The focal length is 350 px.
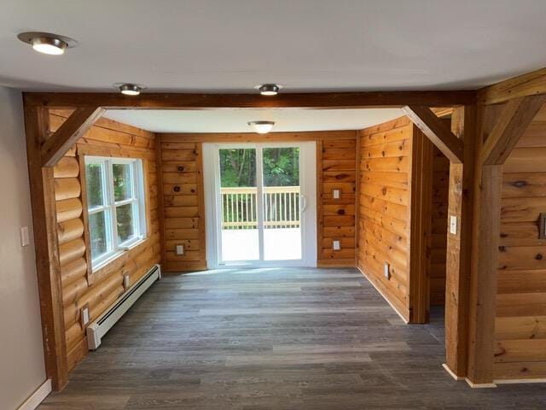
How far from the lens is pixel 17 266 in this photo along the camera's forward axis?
2.06 metres

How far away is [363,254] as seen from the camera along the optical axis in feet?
15.8

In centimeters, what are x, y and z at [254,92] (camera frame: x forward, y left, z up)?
(220, 12, 72)

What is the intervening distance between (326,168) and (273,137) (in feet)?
2.90

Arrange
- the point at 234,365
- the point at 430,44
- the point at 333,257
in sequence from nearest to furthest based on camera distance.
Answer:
the point at 430,44, the point at 234,365, the point at 333,257

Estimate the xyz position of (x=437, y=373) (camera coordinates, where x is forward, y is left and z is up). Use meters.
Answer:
(2.46, -1.17, -1.20)

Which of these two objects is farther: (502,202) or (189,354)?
(189,354)

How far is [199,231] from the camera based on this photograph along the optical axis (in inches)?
196

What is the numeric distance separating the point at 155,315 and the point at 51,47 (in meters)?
2.85

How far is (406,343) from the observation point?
2.89 metres

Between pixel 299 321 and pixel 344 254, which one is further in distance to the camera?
pixel 344 254

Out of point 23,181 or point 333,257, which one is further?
point 333,257

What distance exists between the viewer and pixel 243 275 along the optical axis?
4785 mm

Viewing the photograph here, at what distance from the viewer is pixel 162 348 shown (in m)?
2.87

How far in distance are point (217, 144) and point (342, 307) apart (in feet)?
9.03

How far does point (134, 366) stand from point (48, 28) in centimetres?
234

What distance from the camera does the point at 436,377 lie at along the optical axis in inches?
94.9

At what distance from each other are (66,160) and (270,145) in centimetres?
286

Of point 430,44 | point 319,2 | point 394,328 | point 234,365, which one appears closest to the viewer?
point 319,2

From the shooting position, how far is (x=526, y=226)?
2273 millimetres

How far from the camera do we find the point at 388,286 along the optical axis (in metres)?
3.83

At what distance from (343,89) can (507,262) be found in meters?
1.57

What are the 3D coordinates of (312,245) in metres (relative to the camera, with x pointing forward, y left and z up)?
(5.12, -0.59, -0.60)
